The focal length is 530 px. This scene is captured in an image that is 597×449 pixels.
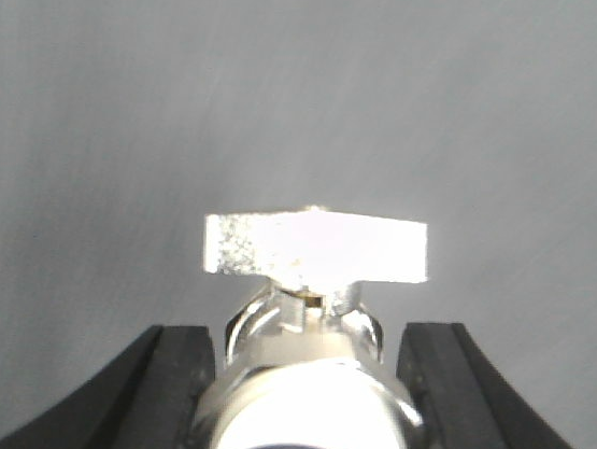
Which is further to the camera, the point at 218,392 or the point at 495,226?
the point at 495,226

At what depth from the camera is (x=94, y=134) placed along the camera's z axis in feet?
0.960

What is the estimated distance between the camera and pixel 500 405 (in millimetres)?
88

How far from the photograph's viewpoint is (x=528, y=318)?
0.296 meters

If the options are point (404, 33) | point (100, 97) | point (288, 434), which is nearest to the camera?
point (288, 434)

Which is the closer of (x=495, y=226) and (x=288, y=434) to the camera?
(x=288, y=434)

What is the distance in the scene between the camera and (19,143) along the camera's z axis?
28.8 cm

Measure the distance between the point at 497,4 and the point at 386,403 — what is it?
1.011 ft

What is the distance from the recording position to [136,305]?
0.922ft

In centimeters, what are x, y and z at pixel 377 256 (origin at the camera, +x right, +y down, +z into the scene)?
(1.6, 0.7, 11.0)

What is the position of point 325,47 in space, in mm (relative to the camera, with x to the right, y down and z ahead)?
(16, -105, 314)

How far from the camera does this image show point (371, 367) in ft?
0.315

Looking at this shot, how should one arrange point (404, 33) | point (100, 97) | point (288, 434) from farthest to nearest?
point (404, 33) → point (100, 97) → point (288, 434)

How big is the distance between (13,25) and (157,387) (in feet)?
0.925

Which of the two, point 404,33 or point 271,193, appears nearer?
point 271,193

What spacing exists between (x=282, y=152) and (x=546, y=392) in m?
0.193

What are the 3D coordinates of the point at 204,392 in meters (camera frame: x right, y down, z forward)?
(-0.017, 0.031, 0.098)

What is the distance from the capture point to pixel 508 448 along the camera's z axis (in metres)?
0.078

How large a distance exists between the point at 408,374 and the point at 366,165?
8.39 inches

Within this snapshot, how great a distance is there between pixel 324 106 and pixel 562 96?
0.145 meters

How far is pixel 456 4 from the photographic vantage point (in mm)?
325

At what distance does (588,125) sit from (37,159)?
0.318m

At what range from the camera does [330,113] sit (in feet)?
1.011
